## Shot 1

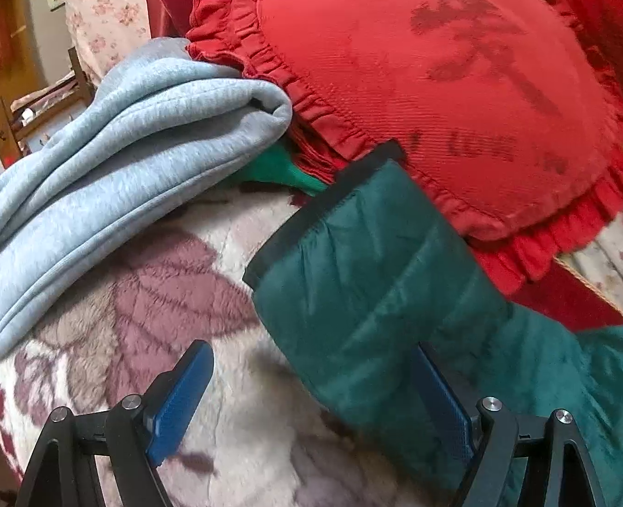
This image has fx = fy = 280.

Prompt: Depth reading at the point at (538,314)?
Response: approximately 6.2 inches

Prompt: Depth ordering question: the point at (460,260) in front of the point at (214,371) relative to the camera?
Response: no

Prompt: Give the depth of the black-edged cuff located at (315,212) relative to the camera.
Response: approximately 5.3 inches

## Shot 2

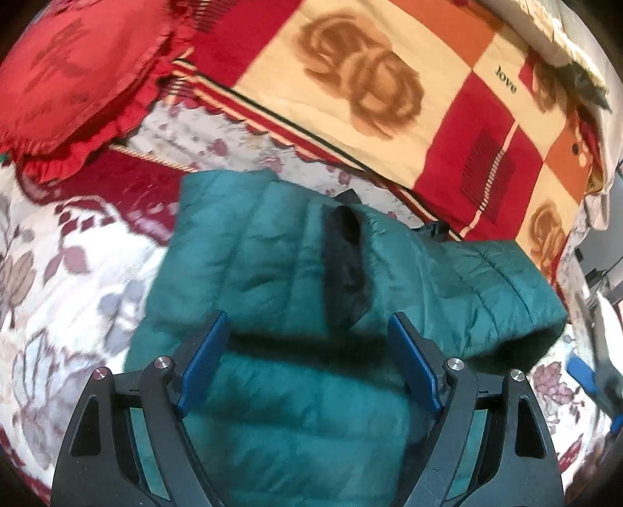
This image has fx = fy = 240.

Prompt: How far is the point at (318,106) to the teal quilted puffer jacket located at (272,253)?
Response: approximately 8.3 inches

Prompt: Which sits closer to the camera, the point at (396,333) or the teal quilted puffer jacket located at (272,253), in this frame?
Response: the point at (396,333)

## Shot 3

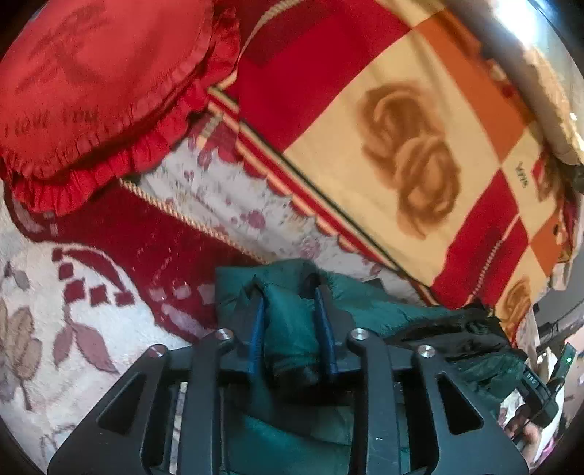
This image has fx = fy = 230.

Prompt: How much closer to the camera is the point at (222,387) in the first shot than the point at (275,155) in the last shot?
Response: 3.9 inches

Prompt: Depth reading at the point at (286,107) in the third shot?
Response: approximately 8.5 inches

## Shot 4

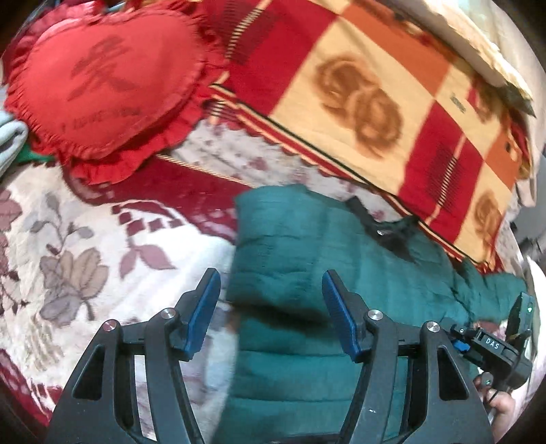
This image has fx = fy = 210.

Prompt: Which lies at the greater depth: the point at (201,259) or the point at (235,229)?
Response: the point at (235,229)

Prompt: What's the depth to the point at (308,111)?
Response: approximately 12.6 inches

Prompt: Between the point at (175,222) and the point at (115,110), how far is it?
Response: approximately 7.9 inches

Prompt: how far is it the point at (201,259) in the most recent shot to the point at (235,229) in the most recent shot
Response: approximately 2.7 inches

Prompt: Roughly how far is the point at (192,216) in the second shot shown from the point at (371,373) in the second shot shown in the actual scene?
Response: approximately 7.2 inches

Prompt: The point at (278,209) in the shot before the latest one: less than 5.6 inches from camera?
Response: no

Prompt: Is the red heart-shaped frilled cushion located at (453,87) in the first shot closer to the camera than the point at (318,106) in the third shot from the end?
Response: yes

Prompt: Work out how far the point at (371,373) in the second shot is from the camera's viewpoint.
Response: approximately 6.3 inches

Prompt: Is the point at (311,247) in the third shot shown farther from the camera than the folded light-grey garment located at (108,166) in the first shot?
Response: yes

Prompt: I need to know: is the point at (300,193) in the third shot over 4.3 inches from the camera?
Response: yes

